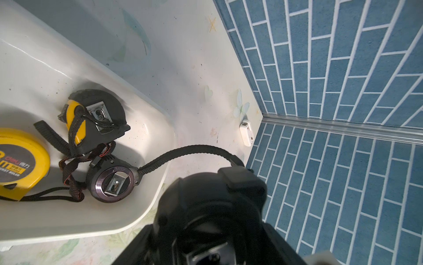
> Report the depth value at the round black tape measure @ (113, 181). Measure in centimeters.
It's roughly 20.7 cm from the lens.
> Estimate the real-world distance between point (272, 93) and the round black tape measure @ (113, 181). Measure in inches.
22.2 in
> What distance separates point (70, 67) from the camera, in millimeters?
It's about 162 mm away.
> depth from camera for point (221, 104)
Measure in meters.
About 0.423 m.
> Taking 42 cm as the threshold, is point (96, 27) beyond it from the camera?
Nope.
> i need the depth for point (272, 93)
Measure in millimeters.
The camera is 559 mm from point (272, 93).
